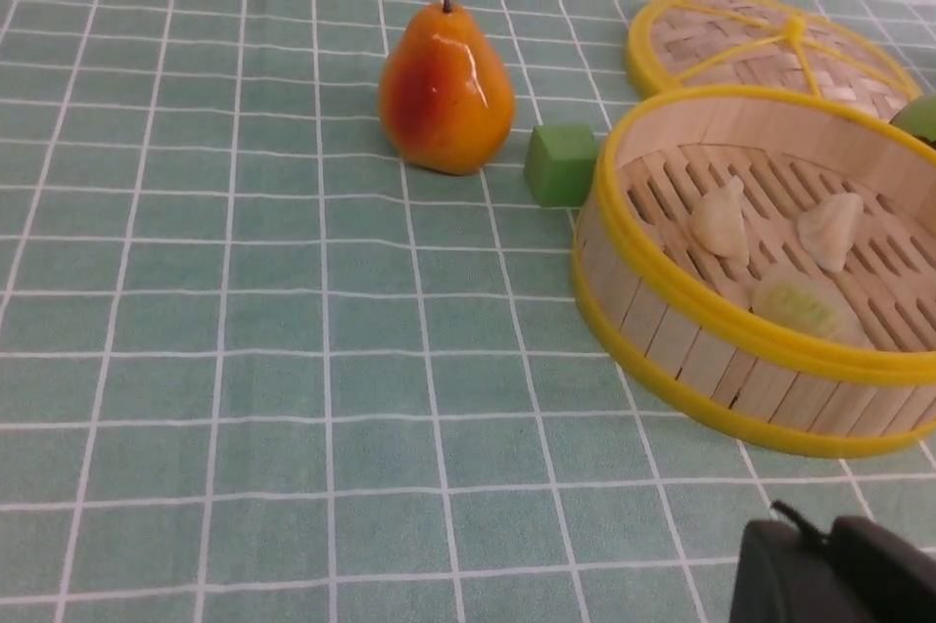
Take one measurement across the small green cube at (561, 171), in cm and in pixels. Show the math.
Physical span ≈ 4.7 cm
Edge pixels: (561, 124), (561, 206)
Apparent span = 206 - 124 = 82 px
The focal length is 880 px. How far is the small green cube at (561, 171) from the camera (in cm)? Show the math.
Depth = focal length * physical span / apparent span = 880 * 4.7 / 82 = 50.4 cm
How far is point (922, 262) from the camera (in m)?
0.486
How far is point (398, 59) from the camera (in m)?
0.488
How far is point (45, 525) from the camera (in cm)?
33.6
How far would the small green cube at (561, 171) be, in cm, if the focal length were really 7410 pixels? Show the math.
Depth = focal length * physical span / apparent span = 7410 * 4.7 / 82 = 424.7 cm
